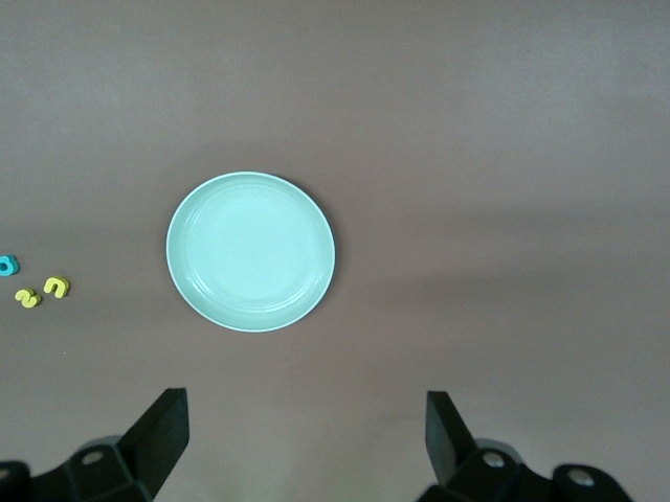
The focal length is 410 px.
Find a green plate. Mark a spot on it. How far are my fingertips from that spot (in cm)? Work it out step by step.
Where the fingertips would meet: pixel (310, 399), depth ~ 16.4 cm
Green plate: pixel (249, 252), depth ~ 50.2 cm
Forward = object depth - fingertip depth = 50.2 - 16.4 = 33.8 cm
Right of the fingertips ~ -9.8 cm
Down from the fingertips ~ -6.0 cm
Distance = sqrt(forward**2 + right**2 + down**2) = sqrt(33.8**2 + (-9.8)**2 + (-6.0)**2) = 35.7 cm
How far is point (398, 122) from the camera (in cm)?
46.8
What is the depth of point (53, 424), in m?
0.568
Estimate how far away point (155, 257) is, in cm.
50.5
